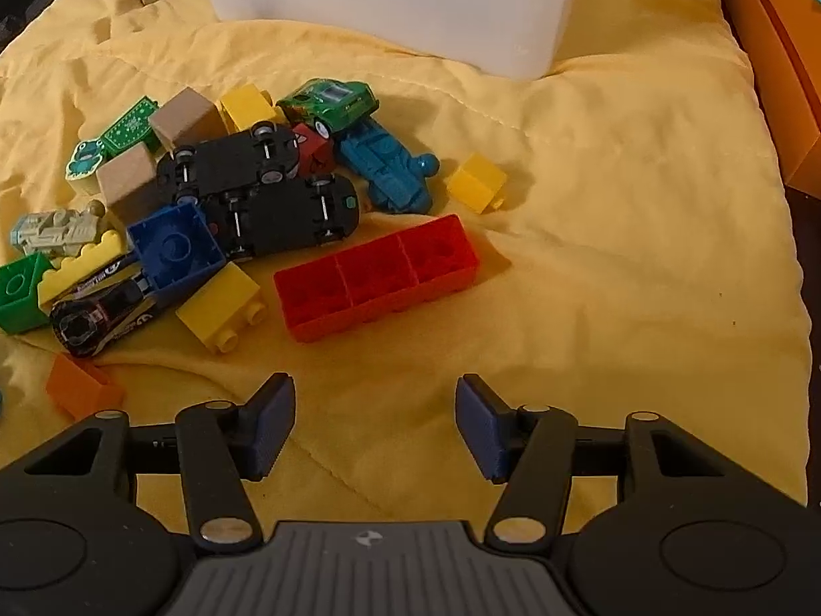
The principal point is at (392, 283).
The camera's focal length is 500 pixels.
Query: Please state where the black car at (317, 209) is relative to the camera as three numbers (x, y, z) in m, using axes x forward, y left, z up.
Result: 0.204, 0.026, 0.025
